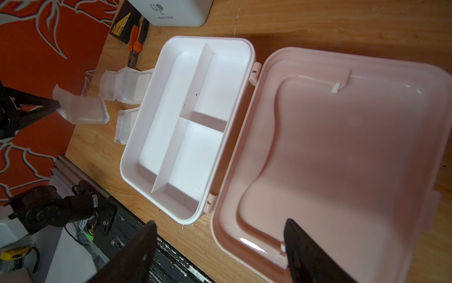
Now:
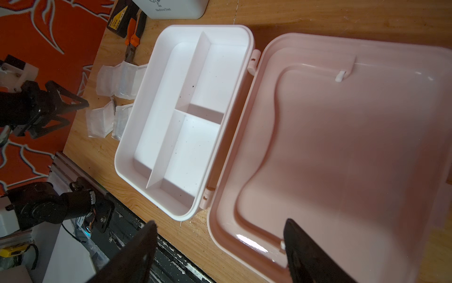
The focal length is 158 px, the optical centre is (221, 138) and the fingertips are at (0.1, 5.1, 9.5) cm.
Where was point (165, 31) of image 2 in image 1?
[170, 42]
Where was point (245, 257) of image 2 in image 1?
[247, 259]
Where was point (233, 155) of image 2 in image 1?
[236, 161]
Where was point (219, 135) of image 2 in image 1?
[222, 143]
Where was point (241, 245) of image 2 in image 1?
[243, 247]
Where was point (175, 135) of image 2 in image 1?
[178, 141]
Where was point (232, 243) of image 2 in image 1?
[234, 246]
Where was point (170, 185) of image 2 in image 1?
[174, 189]
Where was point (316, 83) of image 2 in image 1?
[314, 93]
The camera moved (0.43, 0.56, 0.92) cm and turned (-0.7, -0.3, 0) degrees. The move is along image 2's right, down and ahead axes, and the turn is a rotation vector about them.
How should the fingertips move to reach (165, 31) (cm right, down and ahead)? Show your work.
Match in image 1: (170, 42)
Lens distortion: small
Without the rotation = (170, 42) rotated by (0.7, 0.3, 0) degrees = (171, 40)
Parallax in y = 40 - 31 = 9 px, too small to triangulate
Depth: about 24.0 cm
Right of the camera: about -8.4 cm
Down from the camera: about -15.1 cm
From the fingertips = (right, down, depth) - fingertips = (-8.4, -15.1, 24.0) - (0.1, 5.1, 9.5) = (-8.5, -20.2, 14.5) cm
Between the fingers? no
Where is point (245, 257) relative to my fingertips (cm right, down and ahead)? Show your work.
Match in image 1: (247, 259)
Lens distortion: small
Without the rotation = (247, 259) rotated by (0.7, 0.3, 0) degrees = (248, 256)
Parallax in x = 248 - 245 = 3 px, too small to triangulate
Depth: about 15.7 cm
Right of the camera: about 2.4 cm
Down from the camera: about 11.0 cm
From the fingertips = (right, down, depth) - fingertips = (2.4, 11.0, 15.7) - (0.1, 5.1, 9.5) = (2.3, 5.9, 6.2) cm
Between the fingers? no
